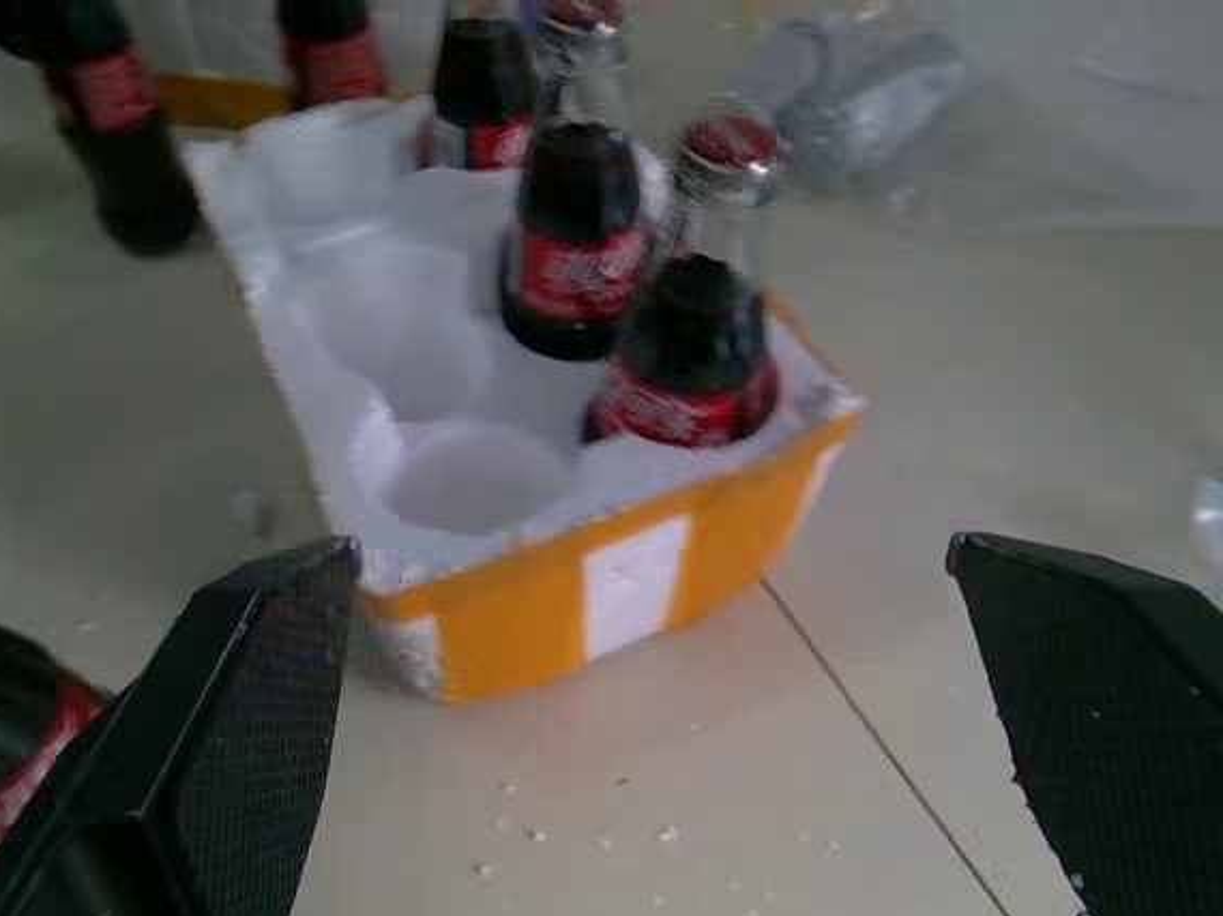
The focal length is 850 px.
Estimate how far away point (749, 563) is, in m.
0.33
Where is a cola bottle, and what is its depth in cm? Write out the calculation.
Location: (576, 241)
Opposite edges: (524, 169), (639, 188)
Size in the image = √((639 - 524)² + (188 - 169)²) = 117 px
True size ≈ 4.1 cm
Depth = focal length × true size / size in the image = 850 × 4.1 / 117 = 29.8 cm
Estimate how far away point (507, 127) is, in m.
0.36
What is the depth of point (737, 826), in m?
0.30
